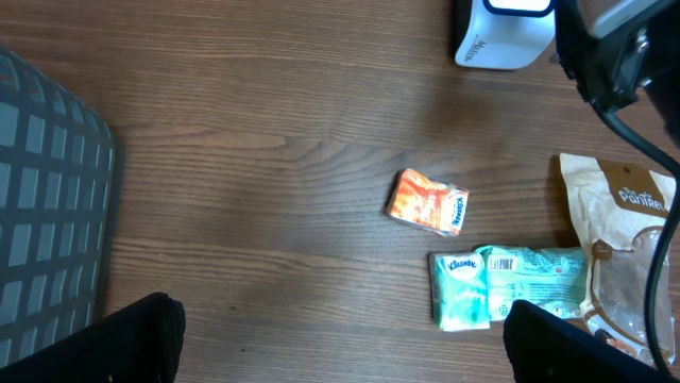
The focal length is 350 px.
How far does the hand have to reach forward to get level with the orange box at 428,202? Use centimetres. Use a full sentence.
Along where the gripper points, the separation between its tips and the orange box at 428,202 is 23.9 centimetres.
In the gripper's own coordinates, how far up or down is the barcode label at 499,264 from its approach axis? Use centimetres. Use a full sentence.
The up/down move of the end effector in its own frame that lines it up with the barcode label at 499,264 is 15.1 centimetres down.
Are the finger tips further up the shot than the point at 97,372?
Yes.
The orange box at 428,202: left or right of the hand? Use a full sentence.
With respect to the fingers, the orange box at 428,202 is located on the right.
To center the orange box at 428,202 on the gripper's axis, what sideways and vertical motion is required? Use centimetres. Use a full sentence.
To line the gripper up with the orange box at 428,202 in its own frame, it should move 8.8 centimetres to the right and 9.0 centimetres down.
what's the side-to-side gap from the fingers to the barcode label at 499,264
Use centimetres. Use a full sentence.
I need to move sideways to line up with the barcode label at 499,264, and the move is 16.4 centimetres to the right.
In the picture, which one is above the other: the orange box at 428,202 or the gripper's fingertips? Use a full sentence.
The orange box at 428,202 appears above the gripper's fingertips in the picture.
